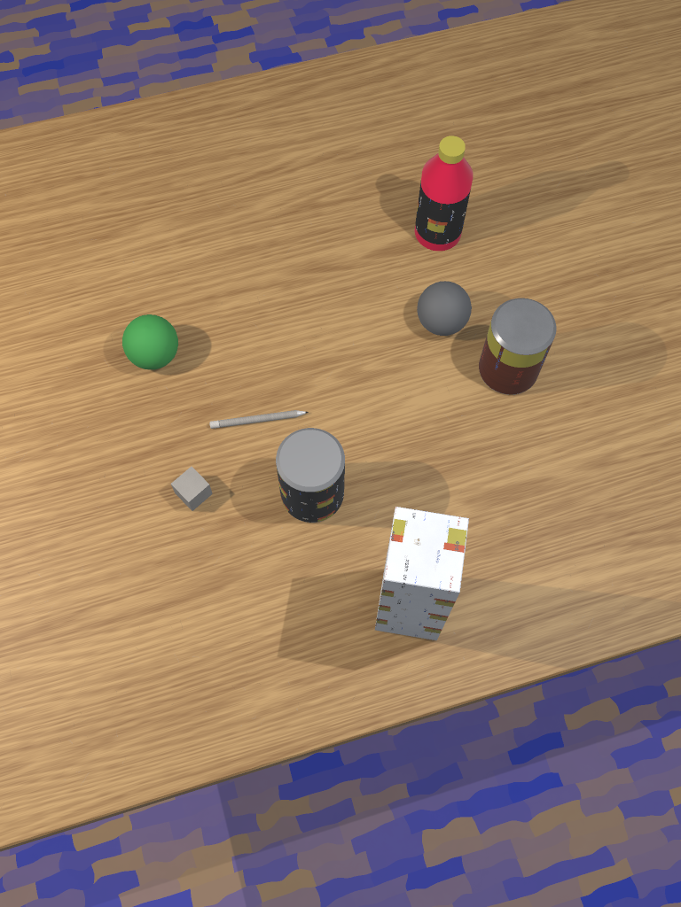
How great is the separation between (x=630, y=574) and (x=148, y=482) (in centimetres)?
56.6

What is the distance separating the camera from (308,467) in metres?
1.025

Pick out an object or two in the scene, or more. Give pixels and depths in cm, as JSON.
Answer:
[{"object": "block", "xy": [191, 488], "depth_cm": 109.9}, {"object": "can", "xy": [516, 345], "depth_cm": 108.3}]

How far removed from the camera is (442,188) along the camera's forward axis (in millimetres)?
1150

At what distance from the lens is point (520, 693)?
5.736 ft

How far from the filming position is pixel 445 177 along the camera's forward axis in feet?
3.746

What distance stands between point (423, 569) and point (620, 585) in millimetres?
324

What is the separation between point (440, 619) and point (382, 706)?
0.439ft

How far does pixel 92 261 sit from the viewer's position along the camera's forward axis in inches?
49.29

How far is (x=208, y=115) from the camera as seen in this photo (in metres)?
1.346

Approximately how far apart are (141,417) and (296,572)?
0.271 m

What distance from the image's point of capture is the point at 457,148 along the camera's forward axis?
1119mm

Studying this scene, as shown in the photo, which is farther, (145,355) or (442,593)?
(145,355)

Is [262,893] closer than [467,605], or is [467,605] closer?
[467,605]

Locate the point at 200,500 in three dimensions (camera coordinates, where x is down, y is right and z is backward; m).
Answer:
(0.055, -0.162, -1.117)

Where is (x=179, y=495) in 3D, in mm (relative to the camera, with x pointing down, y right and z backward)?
(48, -185, -1112)

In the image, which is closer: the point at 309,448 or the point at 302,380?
the point at 309,448

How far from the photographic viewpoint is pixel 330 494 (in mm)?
1046
